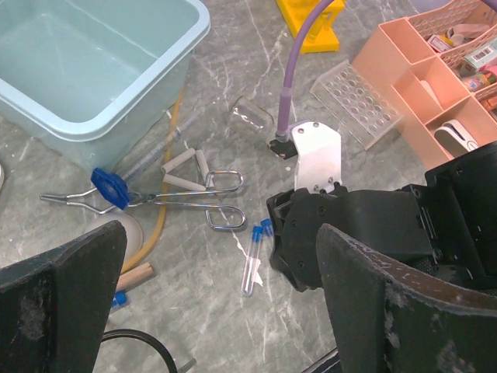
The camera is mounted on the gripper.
<question>If x were measured leftward from the right edge, which of the wooden stick at (137,275) and the image centre would have the higher x, the centre or the object?
A) the centre B) the object</question>
<answer>B</answer>
<question>If grasping right here misses the wooden stick at (137,275), was the gripper too far to the left or right in the camera view?
A) left B) right</question>
<answer>B</answer>
<question>Suppose the image is mirrored so that its left and right trade places. Is the teal tub at (75,64) then on the right or left side?
A) left B) right</question>
<answer>B</answer>
